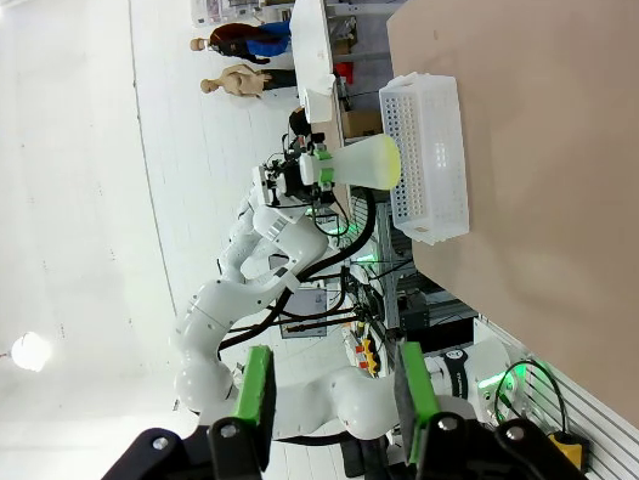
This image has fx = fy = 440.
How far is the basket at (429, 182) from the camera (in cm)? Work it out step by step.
Real size ≈ 27.8 cm
Edges: (416, 73), (434, 243)
Size in the image = sqrt((434 - 416)^2 + (243 - 73)^2) = 171 px
Distance = focal length * real size / size in the image = 440 * 27.8 / 171 = 71.5 cm
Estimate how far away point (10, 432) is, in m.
3.887
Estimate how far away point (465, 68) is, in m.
0.628
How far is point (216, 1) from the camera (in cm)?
410.6
